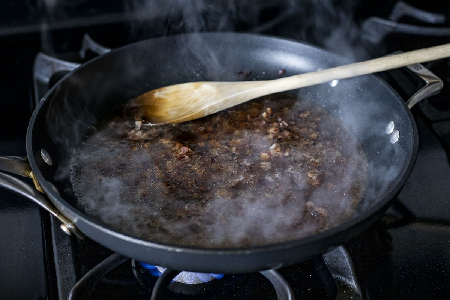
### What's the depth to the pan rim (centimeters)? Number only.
38.4

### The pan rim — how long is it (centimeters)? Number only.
28.1

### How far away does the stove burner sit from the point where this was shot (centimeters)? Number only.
46.5

